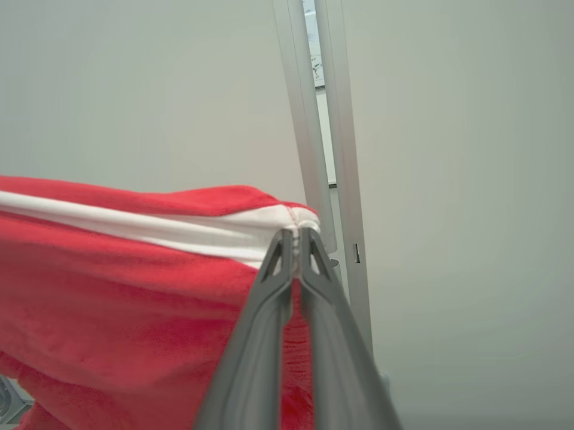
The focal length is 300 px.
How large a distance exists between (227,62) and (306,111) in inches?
5.14

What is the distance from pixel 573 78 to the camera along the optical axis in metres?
0.344

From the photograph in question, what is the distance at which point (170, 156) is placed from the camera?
47.1 cm

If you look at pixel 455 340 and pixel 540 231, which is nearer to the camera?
pixel 540 231

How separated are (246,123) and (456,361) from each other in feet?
1.731

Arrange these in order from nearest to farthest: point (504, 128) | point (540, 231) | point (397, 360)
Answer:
point (504, 128), point (540, 231), point (397, 360)

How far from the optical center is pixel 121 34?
41.9cm

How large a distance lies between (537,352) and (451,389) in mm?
154

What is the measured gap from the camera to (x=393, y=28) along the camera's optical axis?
1.194 feet

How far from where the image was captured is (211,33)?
40.0cm

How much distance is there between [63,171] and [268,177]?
0.374m

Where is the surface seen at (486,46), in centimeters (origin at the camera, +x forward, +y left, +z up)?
(35.1, -24.4, 20.6)

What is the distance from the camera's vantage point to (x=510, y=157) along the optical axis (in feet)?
1.273

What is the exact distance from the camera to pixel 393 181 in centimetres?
42.7

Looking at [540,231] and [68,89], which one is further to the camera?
[68,89]

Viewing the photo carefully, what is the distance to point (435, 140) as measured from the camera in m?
0.399

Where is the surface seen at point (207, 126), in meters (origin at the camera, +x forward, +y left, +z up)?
(0.445, 0.121, 0.134)
